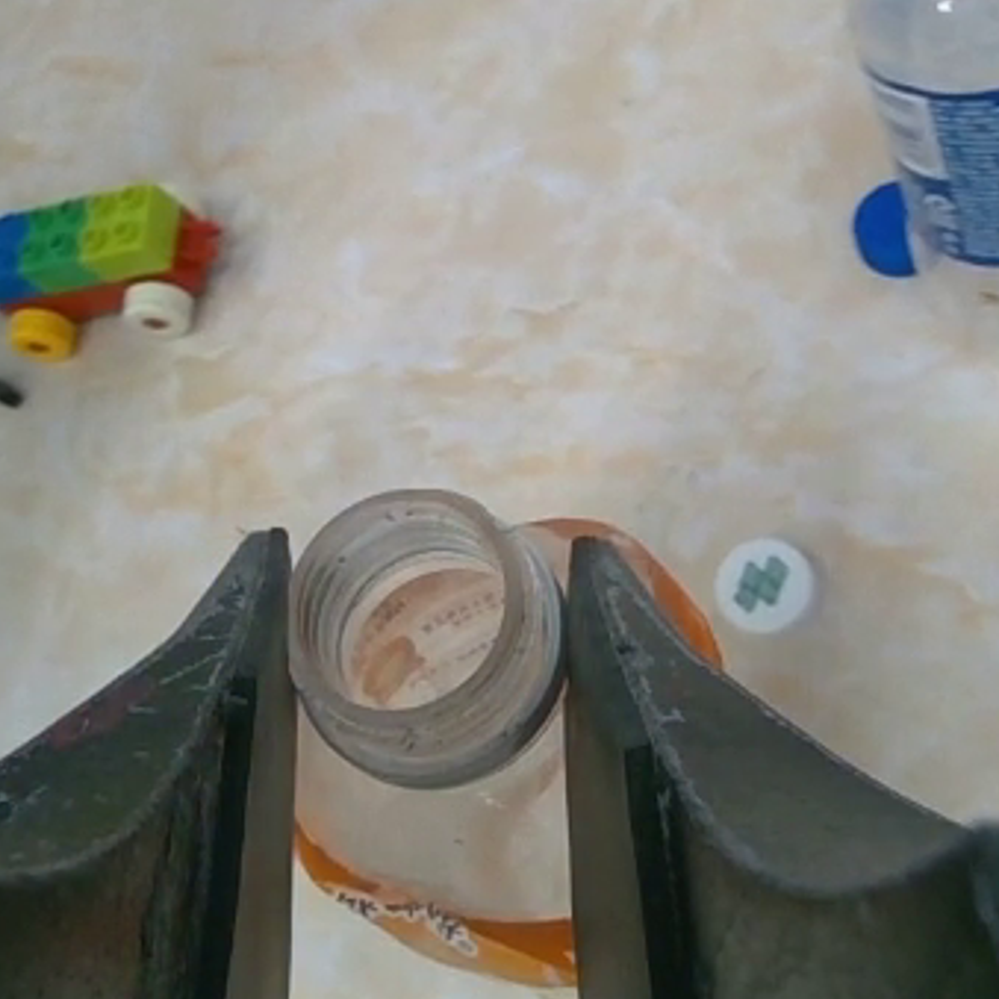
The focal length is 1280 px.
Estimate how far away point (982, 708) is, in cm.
34.7
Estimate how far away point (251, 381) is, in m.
0.510
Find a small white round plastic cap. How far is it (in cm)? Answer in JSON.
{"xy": [767, 573], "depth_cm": 38.7}
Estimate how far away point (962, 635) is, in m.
0.357
